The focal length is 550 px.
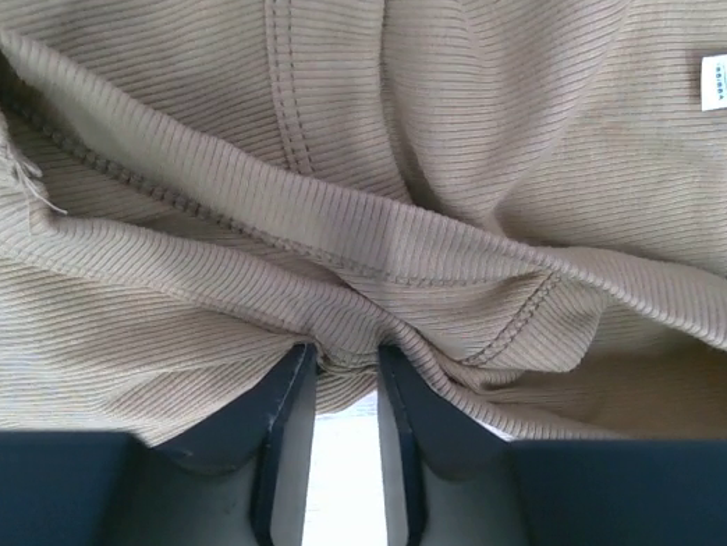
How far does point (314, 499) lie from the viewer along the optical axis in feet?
0.581

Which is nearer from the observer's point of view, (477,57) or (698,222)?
(477,57)

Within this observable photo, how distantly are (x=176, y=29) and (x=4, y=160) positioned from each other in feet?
0.141

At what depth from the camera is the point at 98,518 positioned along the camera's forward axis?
3.2 cm

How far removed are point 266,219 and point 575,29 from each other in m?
0.077

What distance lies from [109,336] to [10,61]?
0.198 feet

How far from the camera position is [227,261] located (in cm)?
12.4

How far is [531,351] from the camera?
0.137 metres

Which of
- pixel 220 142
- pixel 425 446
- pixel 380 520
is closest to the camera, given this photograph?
pixel 425 446

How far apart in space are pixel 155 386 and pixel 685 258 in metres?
0.141

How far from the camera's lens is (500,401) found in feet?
0.481

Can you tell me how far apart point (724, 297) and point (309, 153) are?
106 mm

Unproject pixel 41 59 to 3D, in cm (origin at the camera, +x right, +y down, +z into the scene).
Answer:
(-6.1, -4.0, 10.2)

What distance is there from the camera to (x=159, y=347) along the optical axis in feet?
0.421

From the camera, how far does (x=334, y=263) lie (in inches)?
5.02

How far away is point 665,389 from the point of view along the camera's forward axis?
154mm

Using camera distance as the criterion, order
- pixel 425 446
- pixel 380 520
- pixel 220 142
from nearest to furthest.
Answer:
pixel 425 446
pixel 220 142
pixel 380 520

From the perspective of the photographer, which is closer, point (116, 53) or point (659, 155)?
point (116, 53)

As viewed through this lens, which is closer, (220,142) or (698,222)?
(220,142)

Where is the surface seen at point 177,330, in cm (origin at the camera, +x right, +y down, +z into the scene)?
(-4.5, 1.4, 12.9)

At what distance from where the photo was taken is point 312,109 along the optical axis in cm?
12.0

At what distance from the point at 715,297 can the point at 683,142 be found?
0.038m

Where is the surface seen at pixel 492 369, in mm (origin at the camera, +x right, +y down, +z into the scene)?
(34, 26, 143)
